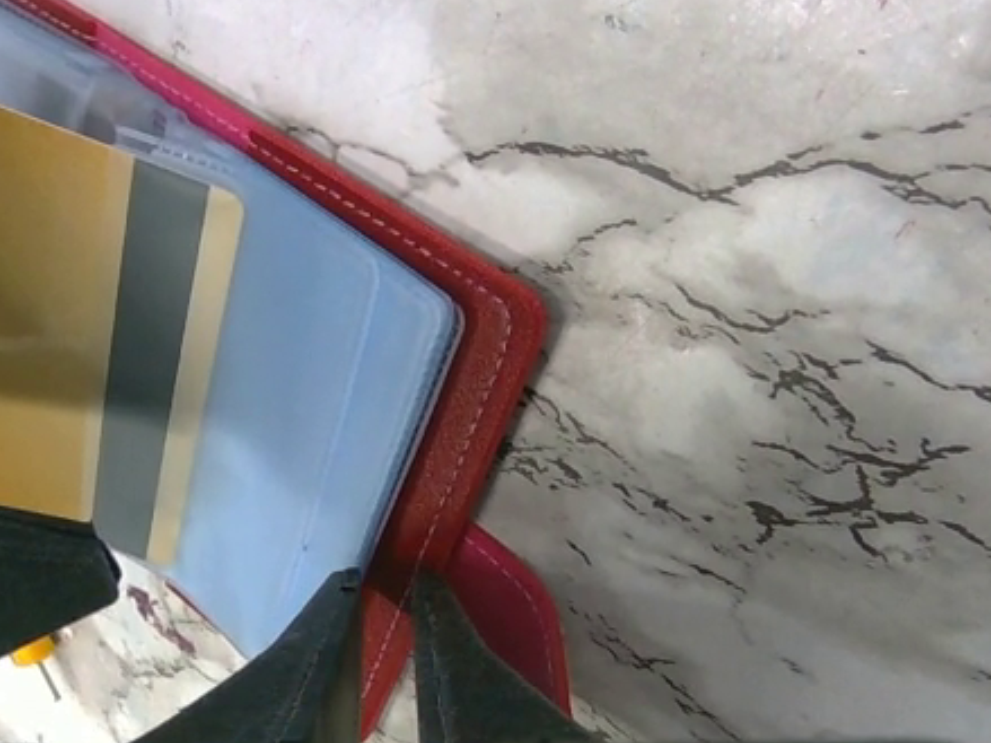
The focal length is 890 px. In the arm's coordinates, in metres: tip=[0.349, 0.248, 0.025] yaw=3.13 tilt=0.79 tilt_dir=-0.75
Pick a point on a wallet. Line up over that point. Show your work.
Wallet: pixel (432, 536)
Going straight down, the gripper lands at: (404, 582)
Gap right in the image ≈ 0.006 m
Gap up in the image ≈ 0.010 m
Image right, in the arm's axes = (cos(yaw), sin(yaw)) = (cos(3.13), sin(3.13)) = (-1.000, 0.012)
Image up, in the arm's axes = (-sin(yaw), cos(yaw)) = (-0.012, -1.000)
Move = gap right × image right + gap up × image up = 0.006 × (-1.000, 0.012) + 0.010 × (-0.012, -1.000) = (-0.006, -0.010) m
New position = tip + move = (0.349, 0.248) + (-0.006, -0.010) = (0.343, 0.238) m
Distance to move = √((-0.006)² + (-0.010)²) = 0.012 m
Lined up to begin with (within 0.02 m)? 0.012 < 0.02, so yes
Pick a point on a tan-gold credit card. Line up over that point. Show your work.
Tan-gold credit card: pixel (82, 260)
Going straight down, the gripper lands at: (404, 582)
Gap right in the image ≈ -0.058 m
Gap up in the image ≈ 0.053 m
Image right, in the arm's axes = (cos(yaw), sin(yaw)) = (cos(3.13), sin(3.13)) = (-1.000, 0.012)
Image up, in the arm's axes = (-sin(yaw), cos(yaw)) = (-0.012, -1.000)
Move = gap right × image right + gap up × image up = -0.058 × (-1.000, 0.012) + 0.053 × (-0.012, -1.000) = (0.057, -0.054) m
New position = tip + move = (0.349, 0.248) + (0.057, -0.054) = (0.406, 0.194) m
Distance to move = √(0.057² + (-0.054)²) = 0.079 m
Lined up to begin with (within 0.02 m)? 0.079 ≥ 0.02, so no
